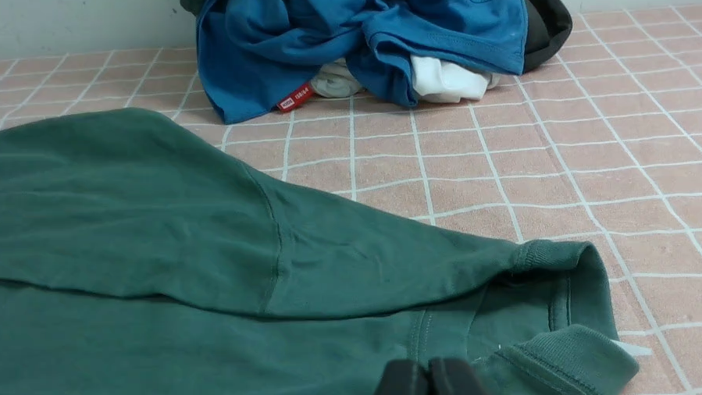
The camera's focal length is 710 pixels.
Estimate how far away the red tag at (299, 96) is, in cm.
57.9
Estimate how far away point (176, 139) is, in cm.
49.8
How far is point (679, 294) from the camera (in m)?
0.37
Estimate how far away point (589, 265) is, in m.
0.36
